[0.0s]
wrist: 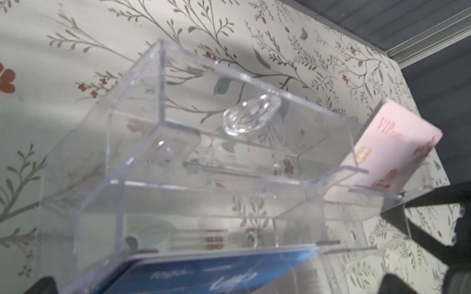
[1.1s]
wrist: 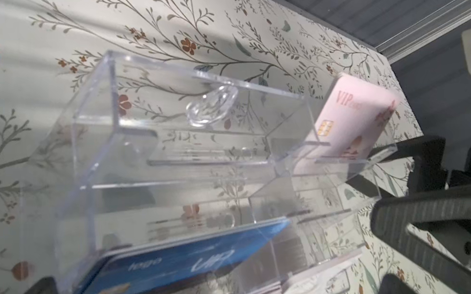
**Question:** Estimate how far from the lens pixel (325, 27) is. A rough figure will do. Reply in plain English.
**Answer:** It's about 51 cm away.

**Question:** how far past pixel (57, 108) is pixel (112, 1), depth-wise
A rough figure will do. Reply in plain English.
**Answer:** 5 cm, approximately.

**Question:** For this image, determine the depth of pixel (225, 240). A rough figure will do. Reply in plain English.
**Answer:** About 13 cm from the camera.

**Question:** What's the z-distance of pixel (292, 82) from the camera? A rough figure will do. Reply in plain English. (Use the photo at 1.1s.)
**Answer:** Roughly 36 cm.

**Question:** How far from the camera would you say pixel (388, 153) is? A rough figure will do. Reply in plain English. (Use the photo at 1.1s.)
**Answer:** Roughly 25 cm.

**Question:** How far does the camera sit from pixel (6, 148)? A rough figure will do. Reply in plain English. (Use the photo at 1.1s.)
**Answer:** 15 cm or so.

